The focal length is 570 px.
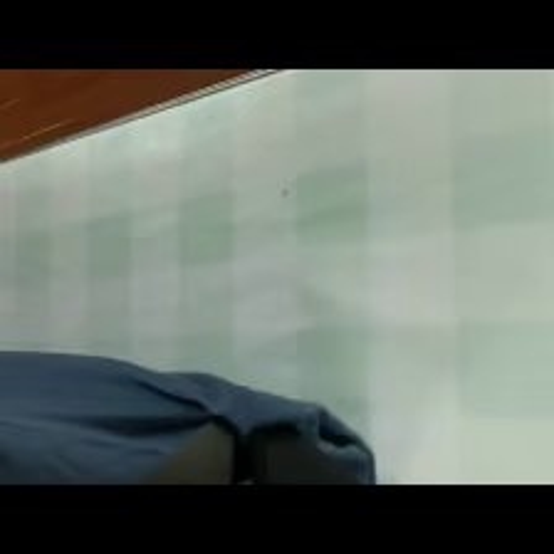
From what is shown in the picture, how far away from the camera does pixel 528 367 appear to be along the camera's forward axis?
0.24 m

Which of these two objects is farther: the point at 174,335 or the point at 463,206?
the point at 174,335

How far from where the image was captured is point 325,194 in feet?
0.96

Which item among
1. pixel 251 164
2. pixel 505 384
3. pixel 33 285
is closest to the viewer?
pixel 505 384

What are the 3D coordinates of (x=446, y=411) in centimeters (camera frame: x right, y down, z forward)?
(9.2, 4.6, 25.3)

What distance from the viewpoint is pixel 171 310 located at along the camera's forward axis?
0.34m

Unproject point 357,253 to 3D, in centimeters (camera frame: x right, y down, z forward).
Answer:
(5.8, -2.7, 28.2)

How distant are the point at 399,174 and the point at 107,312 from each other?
8.01 inches

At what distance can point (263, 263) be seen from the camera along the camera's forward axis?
1.020 feet

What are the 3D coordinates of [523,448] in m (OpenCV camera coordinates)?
(0.117, 0.058, 0.235)

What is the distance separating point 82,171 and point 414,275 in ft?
0.80

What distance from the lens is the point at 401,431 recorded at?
0.26m

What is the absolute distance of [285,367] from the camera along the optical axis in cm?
29.8

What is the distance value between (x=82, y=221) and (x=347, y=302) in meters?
0.20

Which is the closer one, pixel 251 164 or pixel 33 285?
pixel 251 164

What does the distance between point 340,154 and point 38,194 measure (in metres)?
0.24

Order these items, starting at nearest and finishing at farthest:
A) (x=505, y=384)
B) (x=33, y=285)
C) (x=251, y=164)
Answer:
(x=505, y=384)
(x=251, y=164)
(x=33, y=285)

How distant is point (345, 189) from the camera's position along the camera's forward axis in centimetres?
28.8

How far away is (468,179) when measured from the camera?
0.25 meters

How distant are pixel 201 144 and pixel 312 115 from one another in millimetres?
74

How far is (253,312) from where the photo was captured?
0.31 m

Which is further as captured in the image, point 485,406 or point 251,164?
point 251,164

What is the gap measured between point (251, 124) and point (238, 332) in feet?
0.39
